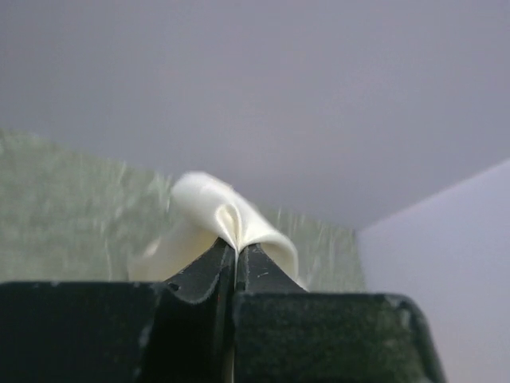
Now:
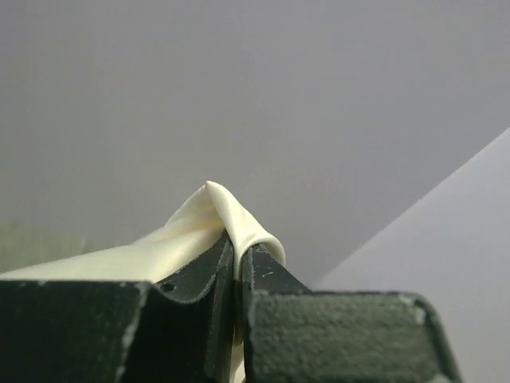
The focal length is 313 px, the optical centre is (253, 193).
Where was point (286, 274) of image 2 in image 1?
on the gripper
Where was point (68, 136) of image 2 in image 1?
[98, 61]
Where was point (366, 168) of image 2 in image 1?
[451, 119]
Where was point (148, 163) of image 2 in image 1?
[188, 97]
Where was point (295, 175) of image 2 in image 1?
[359, 122]
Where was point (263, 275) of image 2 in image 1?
on the gripper
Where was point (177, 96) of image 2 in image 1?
[222, 14]
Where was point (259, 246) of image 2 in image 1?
on the gripper
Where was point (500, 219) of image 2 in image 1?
out of view
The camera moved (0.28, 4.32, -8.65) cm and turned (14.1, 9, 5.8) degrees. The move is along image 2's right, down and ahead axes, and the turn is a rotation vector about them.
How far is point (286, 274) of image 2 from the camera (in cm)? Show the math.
In image 1: it moves with the camera, so can't triangulate
Depth by eye ≈ 8.6 cm
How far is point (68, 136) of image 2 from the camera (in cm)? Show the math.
In image 1: (98, 61)
Lens distortion: small
With the camera's turn undone = (98, 61) rotated by (-14.1, -9, -5.8) degrees = (35, 155)
Shift in x = 35 - 68 = -33 px
Pixels from centre = 35 - 253 = -218 px
Depth = (focal length * move right - pixels from centre * move ahead) / shift = (313 * 0.28 - (-218) * (-8.65)) / (-33) = (87.64 - 1885.7) / (-33) = -1798.06 / (-33) = 54.5 cm
